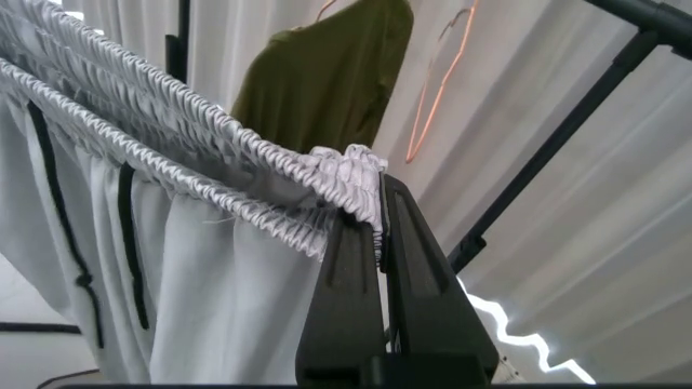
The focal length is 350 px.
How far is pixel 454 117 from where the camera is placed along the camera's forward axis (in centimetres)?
115.7

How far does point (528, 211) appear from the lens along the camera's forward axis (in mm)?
1168

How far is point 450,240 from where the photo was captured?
137.5cm

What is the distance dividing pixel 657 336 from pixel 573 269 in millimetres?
317

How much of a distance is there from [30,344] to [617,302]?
67.63 inches

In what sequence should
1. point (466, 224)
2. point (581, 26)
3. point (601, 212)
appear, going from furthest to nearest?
point (466, 224)
point (601, 212)
point (581, 26)

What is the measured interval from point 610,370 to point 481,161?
3.015 feet

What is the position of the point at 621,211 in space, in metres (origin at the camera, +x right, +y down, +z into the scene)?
(0.821, 0.054, 1.010)

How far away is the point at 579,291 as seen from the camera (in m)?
1.18

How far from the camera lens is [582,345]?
1.26m

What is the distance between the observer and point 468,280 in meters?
1.42

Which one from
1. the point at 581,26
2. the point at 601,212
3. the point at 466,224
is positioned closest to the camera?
the point at 581,26

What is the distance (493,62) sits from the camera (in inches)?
39.94

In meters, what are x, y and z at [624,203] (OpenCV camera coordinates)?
(0.820, 0.032, 0.997)

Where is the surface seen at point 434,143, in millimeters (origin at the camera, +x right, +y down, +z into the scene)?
(327, -177, 1239)

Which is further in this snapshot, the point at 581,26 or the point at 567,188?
the point at 567,188

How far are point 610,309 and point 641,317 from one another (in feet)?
0.26

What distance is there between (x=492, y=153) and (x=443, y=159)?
6.57 inches

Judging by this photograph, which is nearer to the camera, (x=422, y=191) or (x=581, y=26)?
(x=581, y=26)

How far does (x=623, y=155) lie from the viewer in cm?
94.9

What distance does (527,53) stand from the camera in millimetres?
959

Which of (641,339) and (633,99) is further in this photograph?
(641,339)

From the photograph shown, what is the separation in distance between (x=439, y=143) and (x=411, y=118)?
13.3 cm
